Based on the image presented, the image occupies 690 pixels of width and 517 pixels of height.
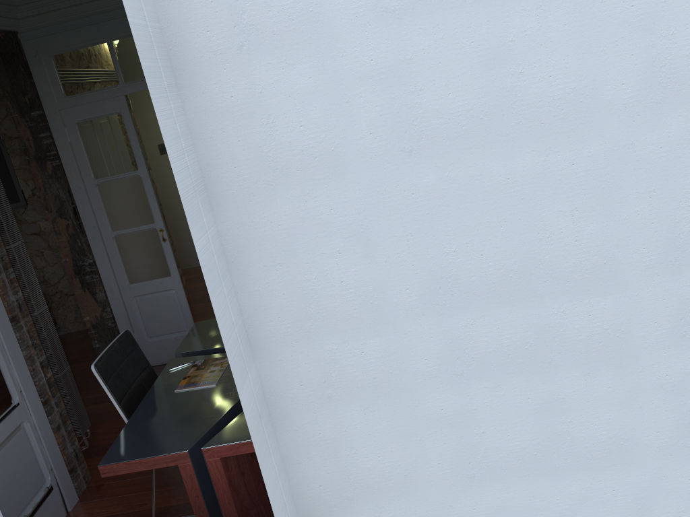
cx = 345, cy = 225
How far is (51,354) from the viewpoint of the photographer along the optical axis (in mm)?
3399

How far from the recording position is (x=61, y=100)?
4452 mm

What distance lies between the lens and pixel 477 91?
1.52 m

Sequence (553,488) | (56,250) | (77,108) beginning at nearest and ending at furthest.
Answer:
(553,488) → (77,108) → (56,250)

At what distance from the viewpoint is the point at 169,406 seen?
285 cm

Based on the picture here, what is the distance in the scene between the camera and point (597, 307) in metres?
1.66

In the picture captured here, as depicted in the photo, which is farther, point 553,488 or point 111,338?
point 111,338

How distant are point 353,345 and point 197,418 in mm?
1296

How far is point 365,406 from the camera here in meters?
1.77

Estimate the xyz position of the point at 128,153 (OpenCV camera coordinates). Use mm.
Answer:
(-1652, -545, 4550)

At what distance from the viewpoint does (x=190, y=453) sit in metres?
2.46

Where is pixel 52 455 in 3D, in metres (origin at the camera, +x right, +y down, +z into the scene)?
(-1.60, 1.26, 3.27)

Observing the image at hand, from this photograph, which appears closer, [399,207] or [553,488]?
[399,207]

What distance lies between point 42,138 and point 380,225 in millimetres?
3845

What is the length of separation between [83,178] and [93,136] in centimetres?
34

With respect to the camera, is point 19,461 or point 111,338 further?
point 111,338

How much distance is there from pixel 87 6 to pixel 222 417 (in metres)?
3.13

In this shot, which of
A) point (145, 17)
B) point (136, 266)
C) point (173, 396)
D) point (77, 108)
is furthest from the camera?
point (136, 266)

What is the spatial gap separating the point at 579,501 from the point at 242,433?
1.32 metres

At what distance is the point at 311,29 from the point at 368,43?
15 centimetres

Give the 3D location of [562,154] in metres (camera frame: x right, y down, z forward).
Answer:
(0.57, -0.18, 1.55)

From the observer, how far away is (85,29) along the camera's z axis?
4300mm

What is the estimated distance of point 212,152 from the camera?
1592mm
